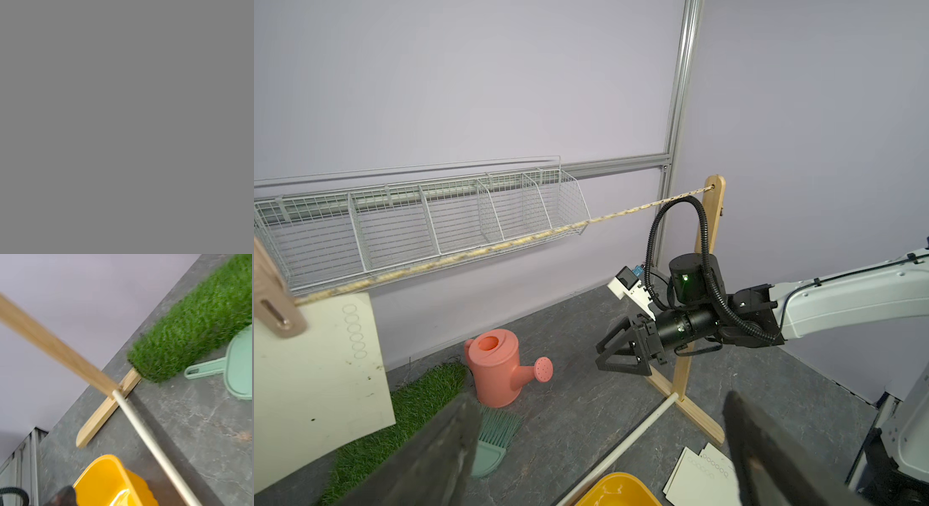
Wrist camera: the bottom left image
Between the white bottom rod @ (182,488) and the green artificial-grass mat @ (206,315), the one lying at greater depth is the green artificial-grass mat.
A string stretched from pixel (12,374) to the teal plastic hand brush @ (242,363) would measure 20.7in.
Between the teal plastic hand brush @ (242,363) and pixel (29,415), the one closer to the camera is the teal plastic hand brush @ (242,363).
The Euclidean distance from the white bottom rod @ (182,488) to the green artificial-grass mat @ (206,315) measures 9.2in.
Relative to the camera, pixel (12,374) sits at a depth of 26.5in.
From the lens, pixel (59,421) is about 27.1in away.
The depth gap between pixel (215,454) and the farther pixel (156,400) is 5.6in.
